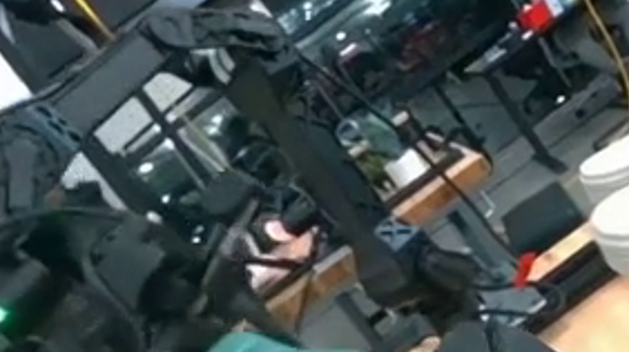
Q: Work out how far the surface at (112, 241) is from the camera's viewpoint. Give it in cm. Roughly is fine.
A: 50 cm
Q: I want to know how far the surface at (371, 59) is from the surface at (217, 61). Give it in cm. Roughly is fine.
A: 409 cm
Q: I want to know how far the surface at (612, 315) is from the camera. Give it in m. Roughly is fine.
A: 0.64 m
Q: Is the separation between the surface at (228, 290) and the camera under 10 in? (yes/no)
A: no
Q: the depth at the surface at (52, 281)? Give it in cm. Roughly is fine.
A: 50 cm
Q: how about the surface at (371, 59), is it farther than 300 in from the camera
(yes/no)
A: no
